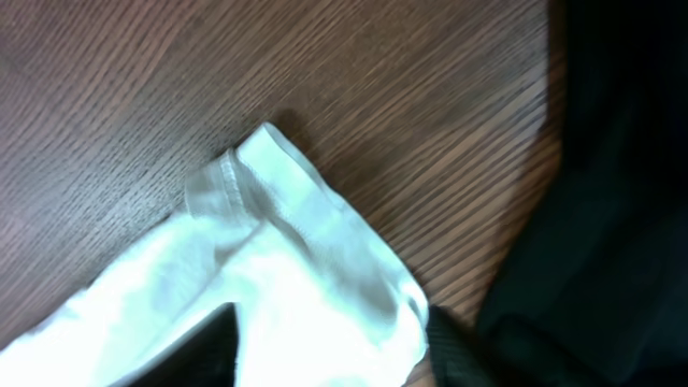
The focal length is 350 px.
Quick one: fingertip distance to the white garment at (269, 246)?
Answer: Approx. 7.2cm.
